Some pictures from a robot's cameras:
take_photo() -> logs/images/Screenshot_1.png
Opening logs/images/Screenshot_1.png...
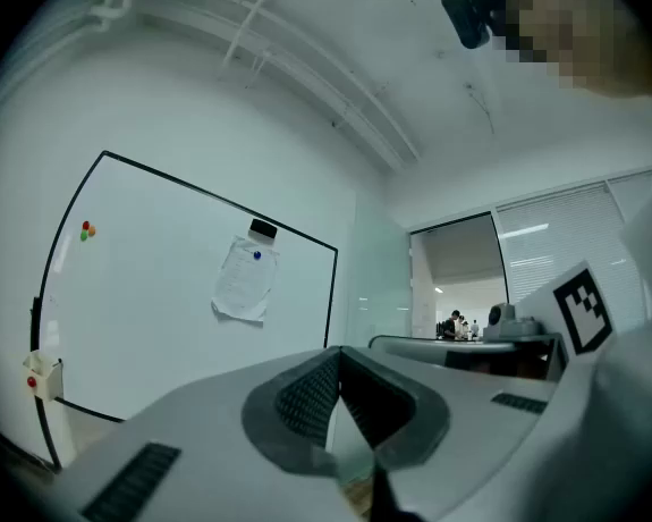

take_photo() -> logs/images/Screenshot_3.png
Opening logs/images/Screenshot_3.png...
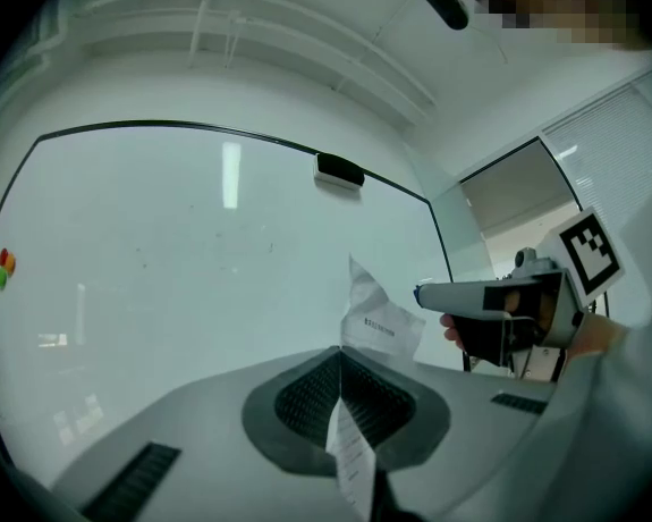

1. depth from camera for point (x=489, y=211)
78.9 inches
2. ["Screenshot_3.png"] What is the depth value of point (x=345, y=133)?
41.7 inches
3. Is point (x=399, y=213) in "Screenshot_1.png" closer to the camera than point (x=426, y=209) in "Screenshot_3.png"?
No
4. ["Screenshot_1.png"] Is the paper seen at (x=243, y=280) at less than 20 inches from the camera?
No
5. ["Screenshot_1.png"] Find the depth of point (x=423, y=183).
74.2 inches
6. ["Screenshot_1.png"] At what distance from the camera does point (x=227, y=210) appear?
25.0 inches
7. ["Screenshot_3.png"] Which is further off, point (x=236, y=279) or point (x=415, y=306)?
Point (x=415, y=306)
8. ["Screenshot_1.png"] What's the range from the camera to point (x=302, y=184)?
51.7 inches
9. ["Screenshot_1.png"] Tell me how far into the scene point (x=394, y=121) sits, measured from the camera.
62.2 inches
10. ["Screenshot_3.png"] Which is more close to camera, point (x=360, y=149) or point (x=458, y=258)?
Point (x=458, y=258)
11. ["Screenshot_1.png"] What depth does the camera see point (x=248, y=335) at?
23.9 inches
